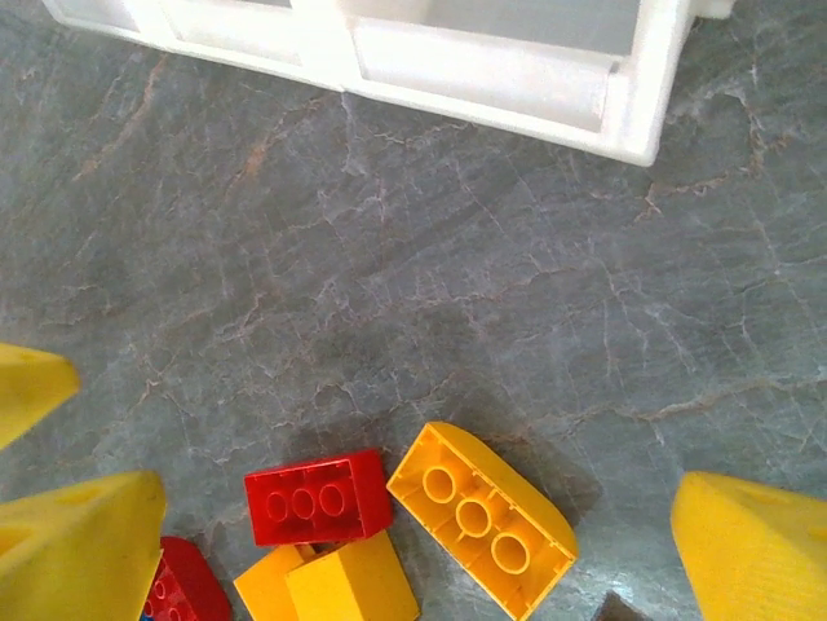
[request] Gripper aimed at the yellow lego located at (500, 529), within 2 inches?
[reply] no
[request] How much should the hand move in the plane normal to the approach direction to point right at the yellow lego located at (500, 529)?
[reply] right 1.1 inches, down 2.7 inches
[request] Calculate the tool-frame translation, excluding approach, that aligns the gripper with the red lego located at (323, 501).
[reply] left 1.5 inches, down 3.5 inches
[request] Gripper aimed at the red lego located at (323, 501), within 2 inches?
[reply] no
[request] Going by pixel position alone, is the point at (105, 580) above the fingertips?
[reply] no
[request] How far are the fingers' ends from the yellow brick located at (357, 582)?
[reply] approx. 4.8 inches
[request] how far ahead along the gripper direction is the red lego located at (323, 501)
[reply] approx. 3.2 inches
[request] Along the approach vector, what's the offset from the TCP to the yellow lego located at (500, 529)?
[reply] approx. 2.0 inches
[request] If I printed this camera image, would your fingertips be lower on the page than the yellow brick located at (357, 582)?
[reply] no
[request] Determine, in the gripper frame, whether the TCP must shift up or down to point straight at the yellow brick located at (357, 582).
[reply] down
